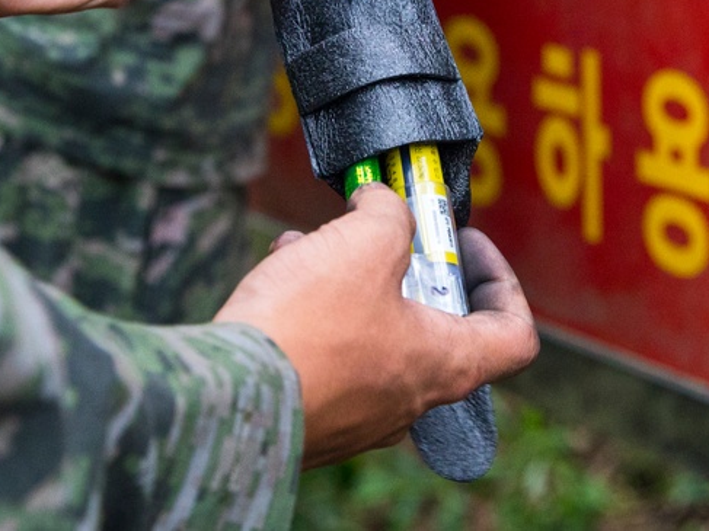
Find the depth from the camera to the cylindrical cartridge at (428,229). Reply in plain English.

It's 87.1 cm away.

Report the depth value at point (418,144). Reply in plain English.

The camera is 88.9 cm from point (418,144).

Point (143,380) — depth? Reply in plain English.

Depth: 73.5 cm.

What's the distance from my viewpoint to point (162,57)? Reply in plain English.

Maybe 125.2 cm.

